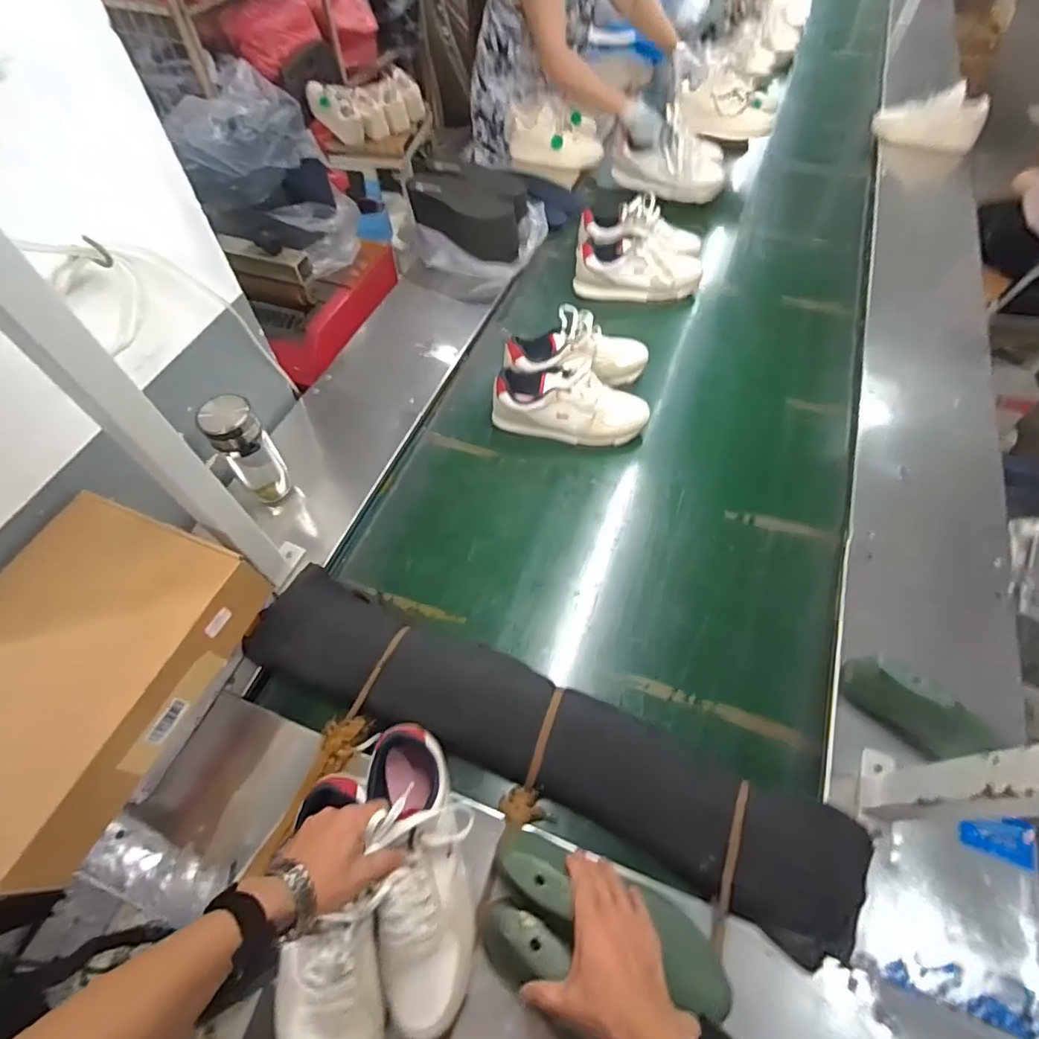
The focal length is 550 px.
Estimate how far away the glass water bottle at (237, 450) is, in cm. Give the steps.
Edges: (210, 399), (285, 498)
Physical size ≈ 19.6 cm
Apparent size = √((285 − 210)² + (498 − 399)²) = 124 px
Depth = focal length × physical size / apparent size = 550 × 19.6 / 124 = 86.9 cm
